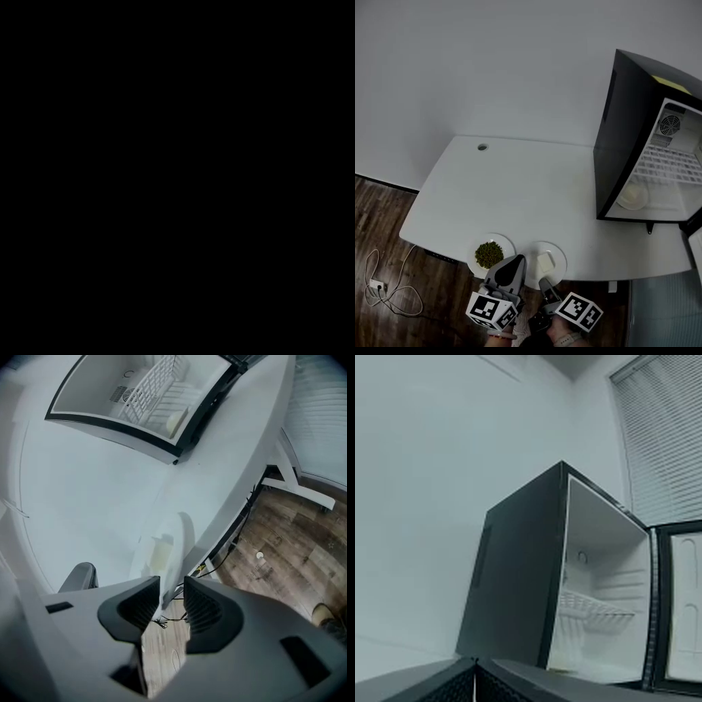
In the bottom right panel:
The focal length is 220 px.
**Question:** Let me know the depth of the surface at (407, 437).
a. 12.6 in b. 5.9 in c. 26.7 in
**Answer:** c

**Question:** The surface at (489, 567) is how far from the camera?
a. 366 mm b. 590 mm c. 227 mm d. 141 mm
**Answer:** b

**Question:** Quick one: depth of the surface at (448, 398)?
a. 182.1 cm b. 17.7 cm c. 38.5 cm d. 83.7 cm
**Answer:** d

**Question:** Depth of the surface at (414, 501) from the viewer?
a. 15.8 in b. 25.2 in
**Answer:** b

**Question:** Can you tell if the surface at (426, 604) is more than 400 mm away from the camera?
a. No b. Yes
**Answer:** b

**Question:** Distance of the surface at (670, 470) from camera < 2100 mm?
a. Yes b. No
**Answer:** a

